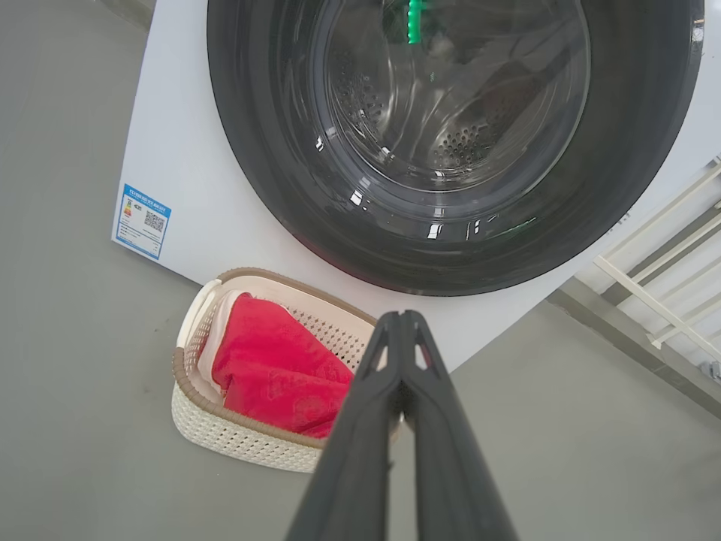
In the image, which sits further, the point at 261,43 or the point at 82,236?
the point at 82,236

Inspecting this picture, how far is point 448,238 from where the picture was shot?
49.2 cm

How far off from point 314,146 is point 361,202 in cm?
9.2

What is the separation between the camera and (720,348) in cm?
144.4

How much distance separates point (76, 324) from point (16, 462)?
0.166 metres

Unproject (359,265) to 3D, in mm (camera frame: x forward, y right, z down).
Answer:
(503, 0, -6)

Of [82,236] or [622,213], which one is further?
[82,236]

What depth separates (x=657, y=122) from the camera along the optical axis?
1.129 feet

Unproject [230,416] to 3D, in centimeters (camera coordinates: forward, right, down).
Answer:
(40.0, -13.8, 15.8)

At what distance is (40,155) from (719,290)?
6.901 ft

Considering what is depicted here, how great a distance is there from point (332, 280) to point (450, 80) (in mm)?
319

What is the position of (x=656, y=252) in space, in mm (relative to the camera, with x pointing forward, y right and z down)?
(1310, 1171, -73)

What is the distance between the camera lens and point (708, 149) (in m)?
0.349

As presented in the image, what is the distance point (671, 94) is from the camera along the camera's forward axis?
0.326m

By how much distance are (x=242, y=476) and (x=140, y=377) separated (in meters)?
0.181

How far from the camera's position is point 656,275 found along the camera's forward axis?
1.354 m

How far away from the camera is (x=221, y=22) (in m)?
0.375

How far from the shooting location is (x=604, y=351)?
138.8cm

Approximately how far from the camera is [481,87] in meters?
0.421

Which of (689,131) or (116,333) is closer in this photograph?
(689,131)

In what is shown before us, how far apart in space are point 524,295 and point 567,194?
0.497 feet
